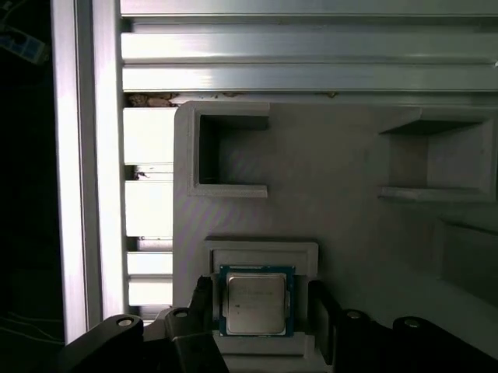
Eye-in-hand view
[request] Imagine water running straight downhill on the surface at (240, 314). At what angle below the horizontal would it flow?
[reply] About 6 degrees
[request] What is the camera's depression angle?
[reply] About 87 degrees
